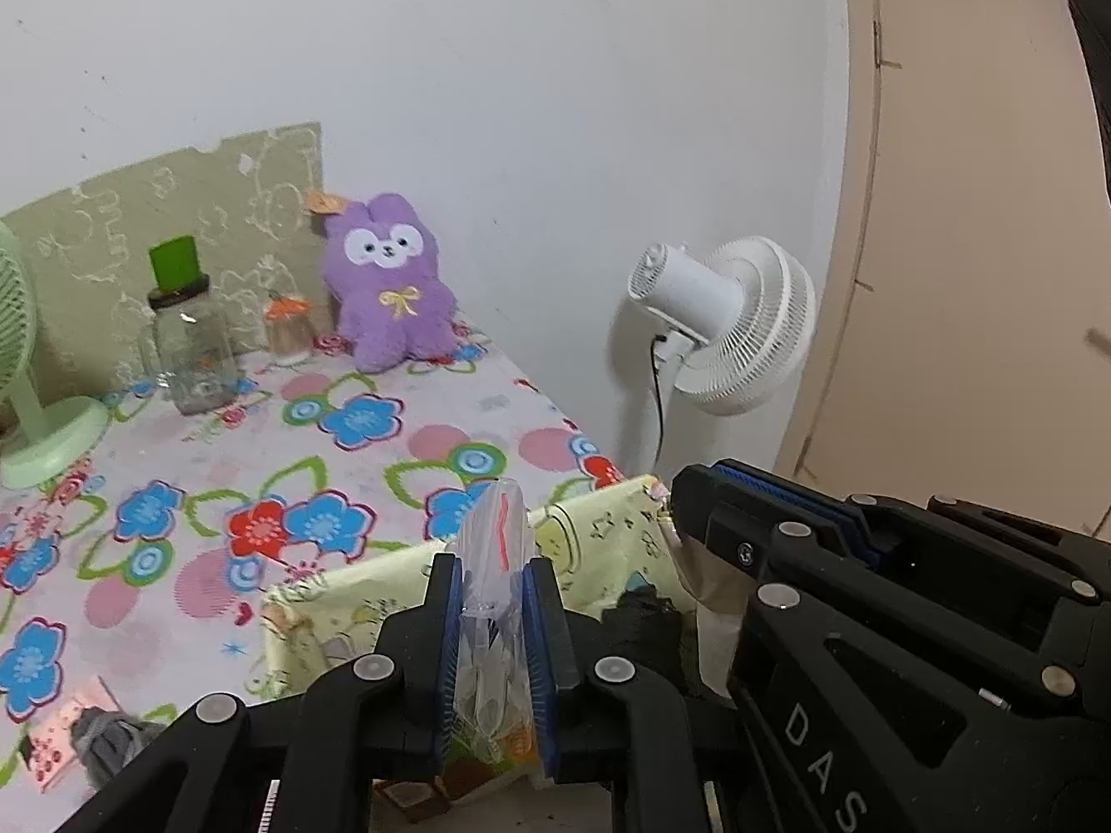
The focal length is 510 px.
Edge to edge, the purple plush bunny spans twelve centimetres.
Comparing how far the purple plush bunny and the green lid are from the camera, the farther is the purple plush bunny.
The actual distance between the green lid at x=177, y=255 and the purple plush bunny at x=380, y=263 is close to twenty-two centimetres.
